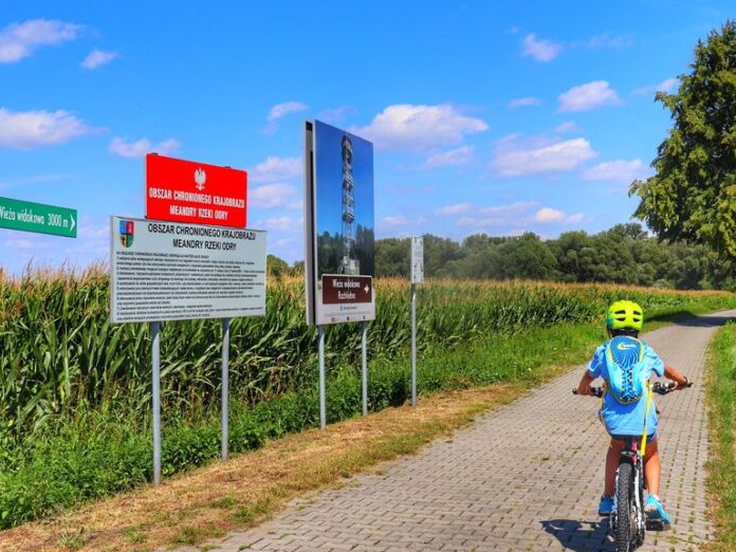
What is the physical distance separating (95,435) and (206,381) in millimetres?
2121

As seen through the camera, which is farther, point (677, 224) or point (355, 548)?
point (677, 224)

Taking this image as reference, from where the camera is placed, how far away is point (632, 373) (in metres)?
4.99

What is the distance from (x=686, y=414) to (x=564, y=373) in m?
5.93

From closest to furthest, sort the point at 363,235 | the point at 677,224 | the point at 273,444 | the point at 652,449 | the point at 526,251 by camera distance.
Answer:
1. the point at 652,449
2. the point at 273,444
3. the point at 363,235
4. the point at 677,224
5. the point at 526,251

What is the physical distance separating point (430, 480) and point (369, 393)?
495 cm

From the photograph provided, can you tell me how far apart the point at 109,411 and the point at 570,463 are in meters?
5.43

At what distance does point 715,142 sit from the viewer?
37.2 m

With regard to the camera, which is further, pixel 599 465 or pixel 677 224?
pixel 677 224

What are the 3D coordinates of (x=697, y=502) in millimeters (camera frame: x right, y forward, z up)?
(2948, 6768, -2032)

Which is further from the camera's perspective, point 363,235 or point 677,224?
point 677,224

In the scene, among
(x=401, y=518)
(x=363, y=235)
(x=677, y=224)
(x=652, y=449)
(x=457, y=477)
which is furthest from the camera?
(x=677, y=224)

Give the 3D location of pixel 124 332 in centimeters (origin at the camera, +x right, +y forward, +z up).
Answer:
(-297, 988, -70)

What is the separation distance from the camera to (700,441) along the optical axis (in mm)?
9782

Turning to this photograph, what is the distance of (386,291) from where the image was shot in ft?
58.6

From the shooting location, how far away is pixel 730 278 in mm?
38666

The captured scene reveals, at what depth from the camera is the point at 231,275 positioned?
29.6 feet

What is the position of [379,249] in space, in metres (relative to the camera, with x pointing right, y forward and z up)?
(0.48, 32.57, 1.10)

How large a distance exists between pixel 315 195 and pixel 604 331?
797 inches

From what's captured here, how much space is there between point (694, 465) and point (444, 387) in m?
6.84

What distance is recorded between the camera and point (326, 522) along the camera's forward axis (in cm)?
633

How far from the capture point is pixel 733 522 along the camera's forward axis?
597cm

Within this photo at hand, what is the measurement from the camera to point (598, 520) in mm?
6234
